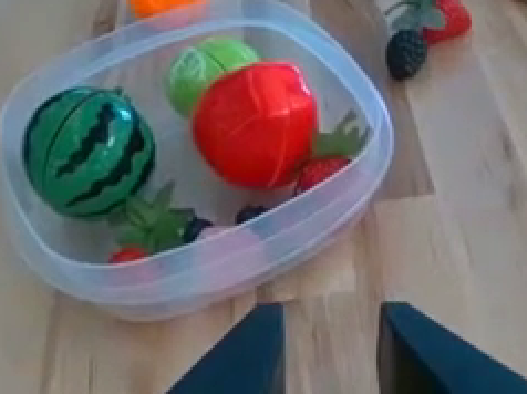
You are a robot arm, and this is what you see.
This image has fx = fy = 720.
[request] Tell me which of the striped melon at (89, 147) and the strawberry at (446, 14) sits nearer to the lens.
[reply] The striped melon is nearer.
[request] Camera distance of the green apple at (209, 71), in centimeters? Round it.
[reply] Close to 35 cm.
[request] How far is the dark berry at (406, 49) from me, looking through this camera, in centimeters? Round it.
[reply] 38 cm, roughly.
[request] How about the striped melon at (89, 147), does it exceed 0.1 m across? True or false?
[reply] False
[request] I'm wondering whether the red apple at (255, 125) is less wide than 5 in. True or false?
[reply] True
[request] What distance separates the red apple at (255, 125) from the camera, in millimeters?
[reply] Looks like 305 mm.
